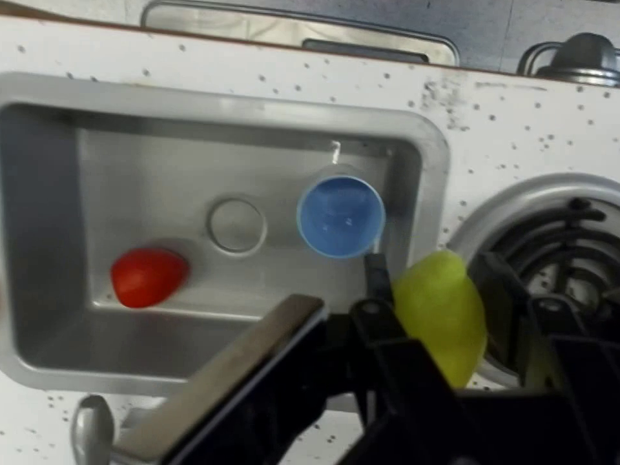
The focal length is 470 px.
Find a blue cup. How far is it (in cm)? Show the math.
Pixel: (341, 217)
Edges: (296, 217), (385, 217)
Apparent size = 385 - 296 = 89 px
Actual size ≈ 5.0 cm
Distance from the camera = focal length × actual size / apparent size = 470 × 5.0 / 89 = 26.4 cm
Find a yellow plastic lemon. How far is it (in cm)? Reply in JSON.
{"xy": [443, 316], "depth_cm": 14.4}
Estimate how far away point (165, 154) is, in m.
0.312
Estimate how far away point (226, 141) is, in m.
0.311
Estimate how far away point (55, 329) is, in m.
0.294
